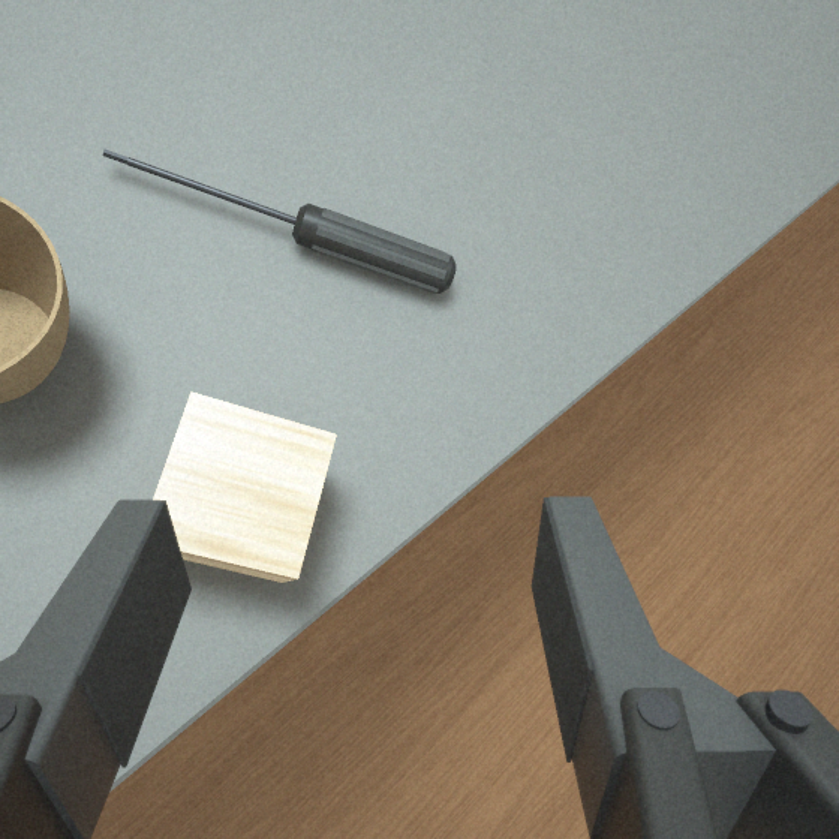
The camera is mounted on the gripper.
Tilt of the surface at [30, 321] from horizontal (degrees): 0
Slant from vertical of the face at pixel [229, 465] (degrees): 90
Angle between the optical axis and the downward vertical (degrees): 23
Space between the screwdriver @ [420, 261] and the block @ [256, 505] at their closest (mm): 91
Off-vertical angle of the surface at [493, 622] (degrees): 90
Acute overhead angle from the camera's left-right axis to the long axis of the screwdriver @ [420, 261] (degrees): 12
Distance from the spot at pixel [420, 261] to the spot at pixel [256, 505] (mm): 139
